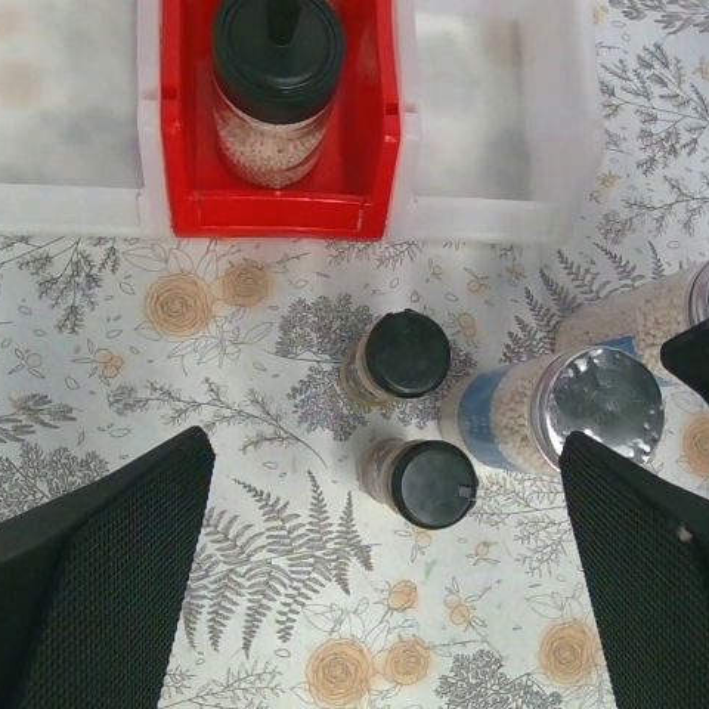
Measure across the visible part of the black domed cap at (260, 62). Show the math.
True size ≈ 5.8 cm
Opposite edges: (214, 62), (341, 62)
Size in pixels = 341 - 214 = 127 px
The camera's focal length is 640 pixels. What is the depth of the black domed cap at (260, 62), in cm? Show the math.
Depth = focal length * true size / size in pixels = 640 * 5.8 / 127 = 29.2 cm
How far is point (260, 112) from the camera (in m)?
0.304
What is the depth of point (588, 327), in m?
0.391
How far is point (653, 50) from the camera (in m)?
0.473
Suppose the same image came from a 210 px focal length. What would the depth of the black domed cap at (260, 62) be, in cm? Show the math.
Depth = focal length * true size / size in pixels = 210 * 5.8 / 127 = 9.6 cm
